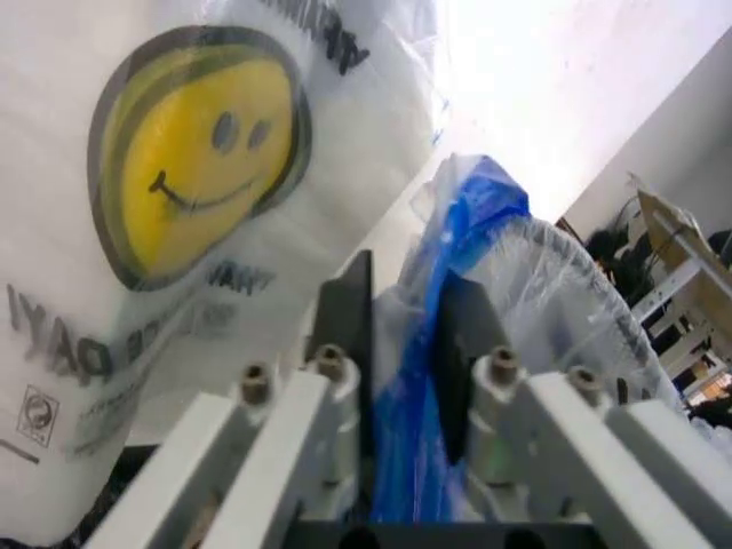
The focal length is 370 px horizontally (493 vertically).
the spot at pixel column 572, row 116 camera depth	42 cm.
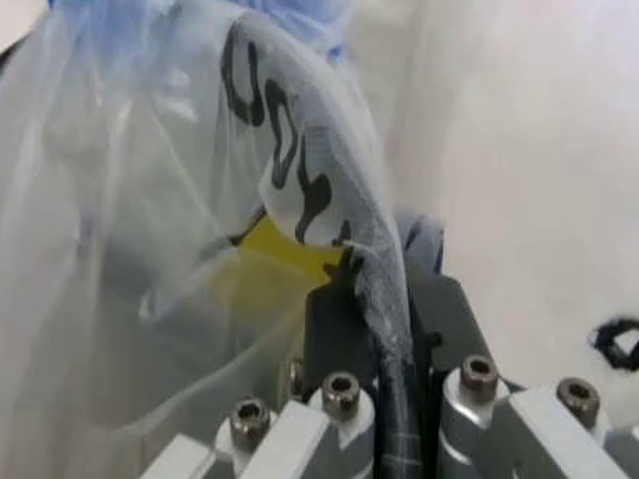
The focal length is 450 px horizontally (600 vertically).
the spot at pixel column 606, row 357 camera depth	45 cm.
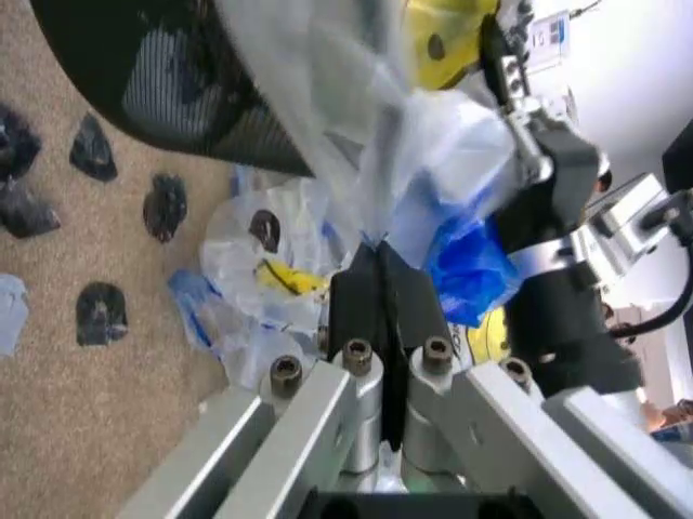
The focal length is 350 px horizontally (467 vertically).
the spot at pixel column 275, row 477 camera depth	6 cm.
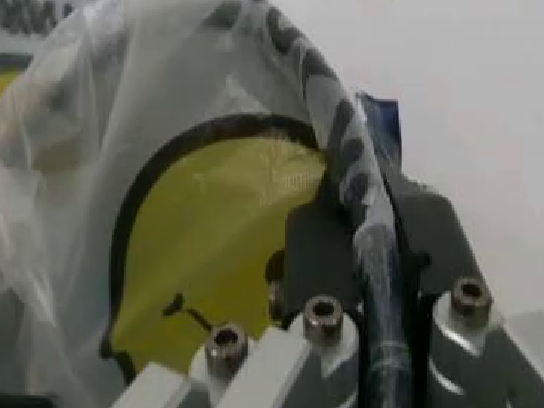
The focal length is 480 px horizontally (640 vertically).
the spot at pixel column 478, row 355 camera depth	8 cm.
